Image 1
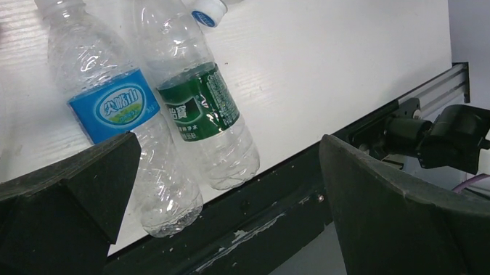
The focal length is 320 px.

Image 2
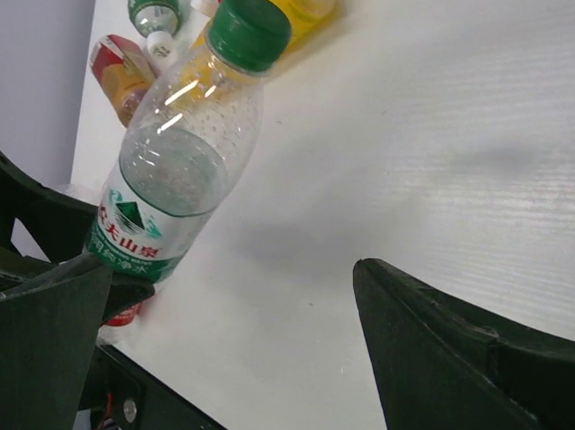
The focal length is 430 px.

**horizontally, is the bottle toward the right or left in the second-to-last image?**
left

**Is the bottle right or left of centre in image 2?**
left

